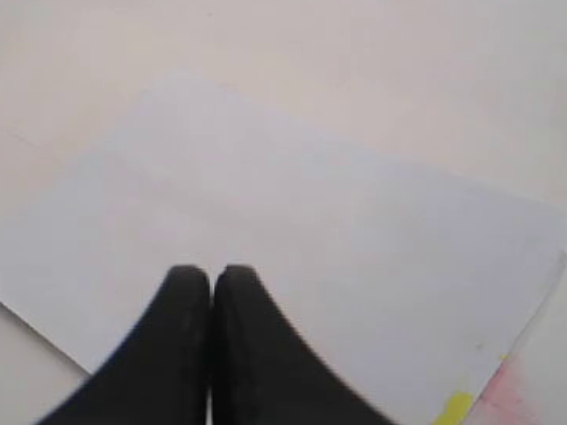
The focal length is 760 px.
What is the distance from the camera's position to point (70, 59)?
0.639 meters

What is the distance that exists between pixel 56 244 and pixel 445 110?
276 mm

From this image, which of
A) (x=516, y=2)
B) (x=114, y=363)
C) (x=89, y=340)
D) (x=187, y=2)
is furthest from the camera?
(x=187, y=2)

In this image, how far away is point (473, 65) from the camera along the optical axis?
1.840 ft

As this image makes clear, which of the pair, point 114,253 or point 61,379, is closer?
point 61,379

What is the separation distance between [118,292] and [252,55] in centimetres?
23.9

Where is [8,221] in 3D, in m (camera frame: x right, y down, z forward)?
(-0.190, 0.007, 0.517)

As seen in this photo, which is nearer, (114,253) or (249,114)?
(114,253)

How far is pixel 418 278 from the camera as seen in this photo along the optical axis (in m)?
0.444

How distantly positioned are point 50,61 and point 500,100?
1.213ft

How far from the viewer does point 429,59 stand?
57.2 cm

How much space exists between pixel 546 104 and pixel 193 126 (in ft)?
0.787

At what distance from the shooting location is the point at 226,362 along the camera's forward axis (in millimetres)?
94

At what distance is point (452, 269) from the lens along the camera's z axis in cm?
44.6

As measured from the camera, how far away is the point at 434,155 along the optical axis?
1.663ft

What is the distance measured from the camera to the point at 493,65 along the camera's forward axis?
55.7cm

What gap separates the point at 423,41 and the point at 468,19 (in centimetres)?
4.1

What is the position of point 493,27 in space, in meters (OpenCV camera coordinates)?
(0.156, -0.140, 0.587)

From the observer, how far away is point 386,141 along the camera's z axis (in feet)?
1.711

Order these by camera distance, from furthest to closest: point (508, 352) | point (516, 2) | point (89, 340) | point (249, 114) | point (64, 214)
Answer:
1. point (516, 2)
2. point (249, 114)
3. point (64, 214)
4. point (89, 340)
5. point (508, 352)

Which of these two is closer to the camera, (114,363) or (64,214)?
(114,363)

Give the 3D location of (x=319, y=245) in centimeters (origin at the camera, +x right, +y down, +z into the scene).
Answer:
(2.1, 2.0, 46.8)

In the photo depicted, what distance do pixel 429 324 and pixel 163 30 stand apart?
361 millimetres
